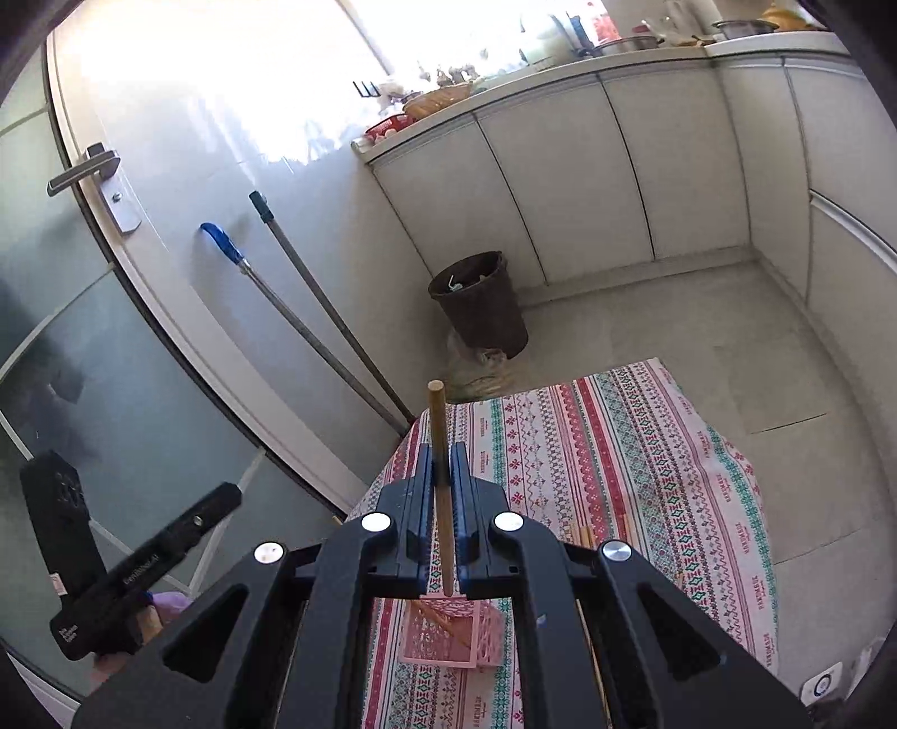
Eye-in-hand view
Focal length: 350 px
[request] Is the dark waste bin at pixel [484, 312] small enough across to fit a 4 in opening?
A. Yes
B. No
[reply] B.
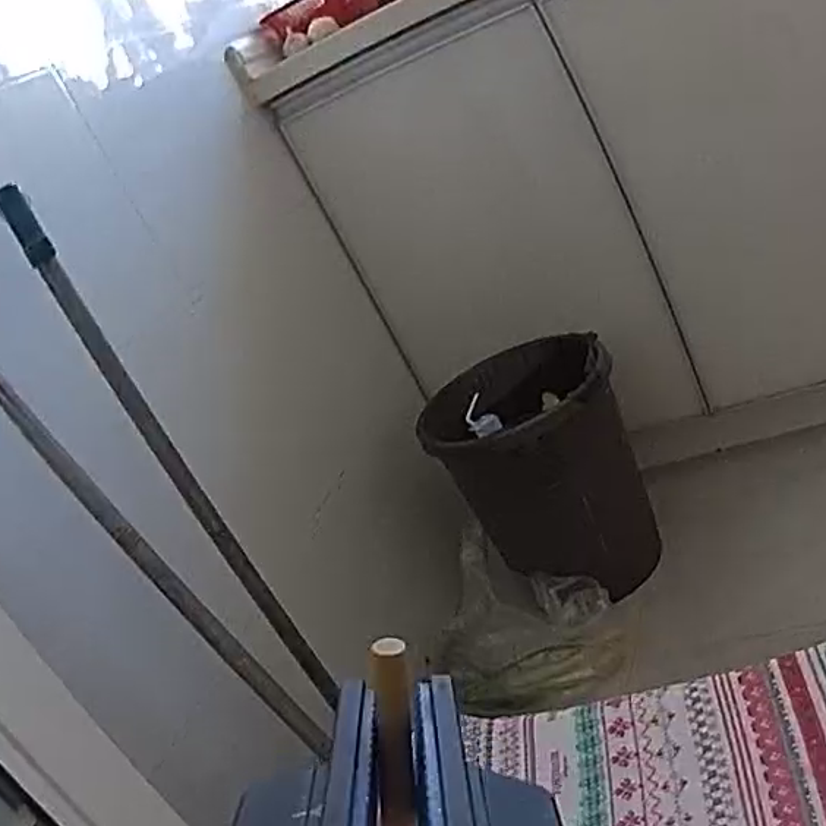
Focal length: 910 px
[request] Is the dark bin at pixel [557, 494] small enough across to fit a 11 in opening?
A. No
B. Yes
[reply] B.
